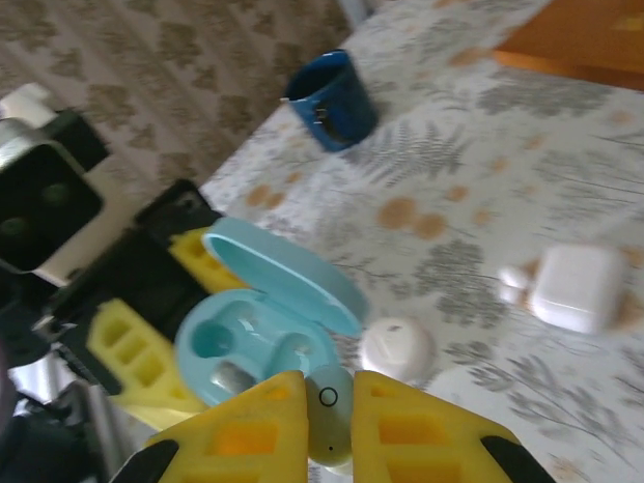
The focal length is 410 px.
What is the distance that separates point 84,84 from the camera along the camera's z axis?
1.869ft

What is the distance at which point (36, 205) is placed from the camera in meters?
0.137

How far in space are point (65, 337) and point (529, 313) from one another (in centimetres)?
25.9

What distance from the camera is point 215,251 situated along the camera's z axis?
0.137 m

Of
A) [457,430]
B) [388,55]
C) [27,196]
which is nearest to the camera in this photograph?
[457,430]

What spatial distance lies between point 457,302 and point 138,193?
1.822 feet

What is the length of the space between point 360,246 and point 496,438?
320mm

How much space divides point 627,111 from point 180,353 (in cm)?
37.2

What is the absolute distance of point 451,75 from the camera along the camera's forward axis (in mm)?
473

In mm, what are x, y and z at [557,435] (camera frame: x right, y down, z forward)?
(128, 106, 217)

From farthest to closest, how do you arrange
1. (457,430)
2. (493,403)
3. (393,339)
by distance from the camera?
(393,339)
(493,403)
(457,430)

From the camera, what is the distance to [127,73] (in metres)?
0.596

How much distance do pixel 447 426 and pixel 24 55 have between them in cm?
67.0

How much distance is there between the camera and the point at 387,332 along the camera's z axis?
0.938 ft

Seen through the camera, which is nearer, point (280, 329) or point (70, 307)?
point (280, 329)

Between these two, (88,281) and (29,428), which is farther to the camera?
(29,428)

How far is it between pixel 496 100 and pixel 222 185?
384mm

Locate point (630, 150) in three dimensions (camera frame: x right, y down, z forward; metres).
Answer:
(0.229, -0.067, 0.296)

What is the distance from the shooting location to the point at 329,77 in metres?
0.491

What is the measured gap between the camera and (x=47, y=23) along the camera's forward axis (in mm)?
524

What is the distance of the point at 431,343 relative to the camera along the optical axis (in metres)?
0.286

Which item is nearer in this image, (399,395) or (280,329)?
(399,395)

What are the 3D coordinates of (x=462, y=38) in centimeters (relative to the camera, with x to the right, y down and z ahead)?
(17.9, -25.9, 51.1)
